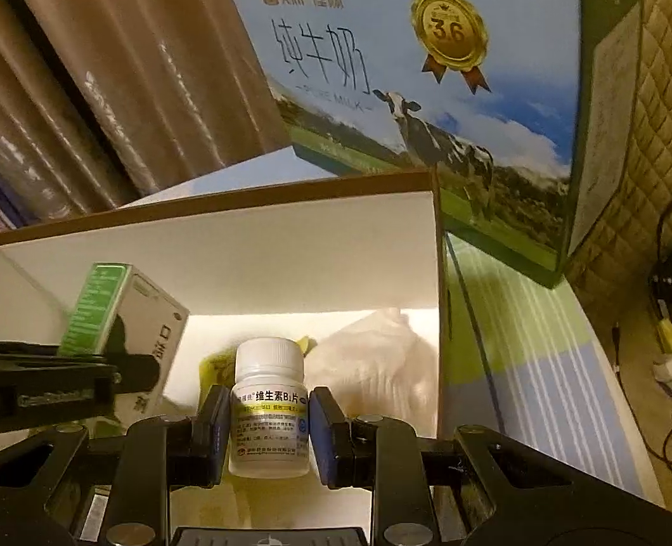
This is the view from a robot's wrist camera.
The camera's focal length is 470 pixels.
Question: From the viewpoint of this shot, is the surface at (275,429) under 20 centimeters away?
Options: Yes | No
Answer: Yes

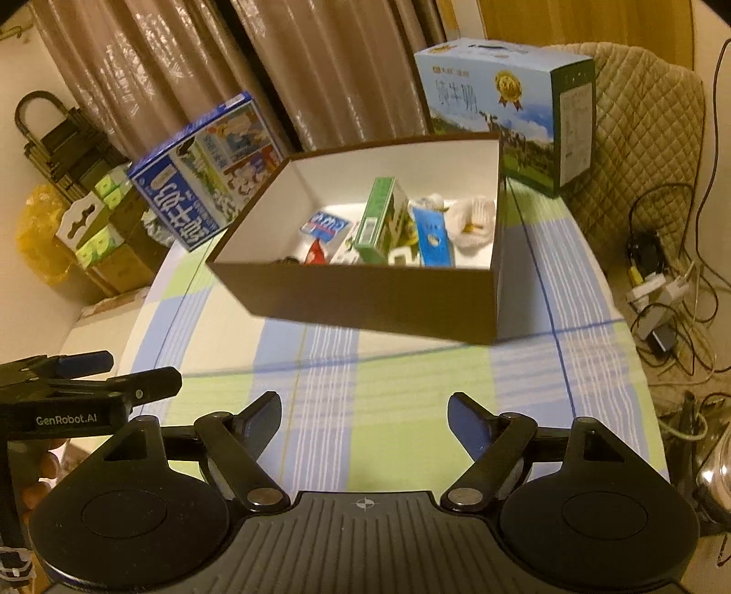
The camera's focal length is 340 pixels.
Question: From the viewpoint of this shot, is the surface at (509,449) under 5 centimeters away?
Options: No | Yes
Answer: No

